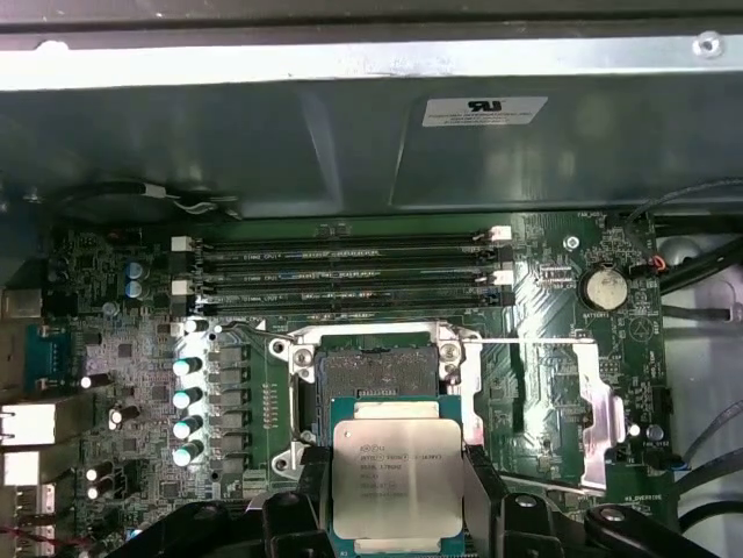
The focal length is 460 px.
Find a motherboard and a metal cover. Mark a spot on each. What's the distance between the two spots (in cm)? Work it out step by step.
Motherboard: at (215, 345), depth ≈ 22.3 cm
Metal cover: at (396, 467), depth ≈ 15.0 cm
Difference across the image ≈ 8.9 cm
Depth difference = 22.3 - 15.0 = 7.3 cm
Distance = √(difference across the image² + depth difference²) = √(8.9² + 7.3²) = 11.5 cm
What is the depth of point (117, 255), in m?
0.226
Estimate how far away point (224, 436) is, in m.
0.214
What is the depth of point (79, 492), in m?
0.216
